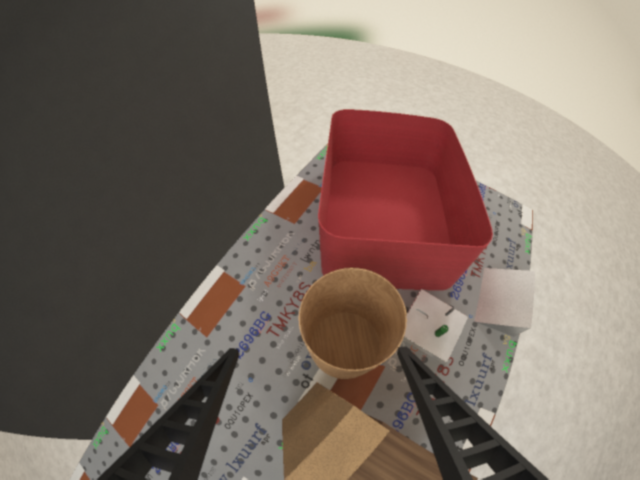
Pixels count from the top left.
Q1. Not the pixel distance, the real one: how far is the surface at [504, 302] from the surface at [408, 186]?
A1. 30.1 cm.

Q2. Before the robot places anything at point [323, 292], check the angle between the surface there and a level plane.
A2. 90 deg.

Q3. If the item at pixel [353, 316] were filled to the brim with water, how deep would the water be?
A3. 14.2 cm.

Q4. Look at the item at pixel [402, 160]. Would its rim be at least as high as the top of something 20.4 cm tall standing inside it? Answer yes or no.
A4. No.

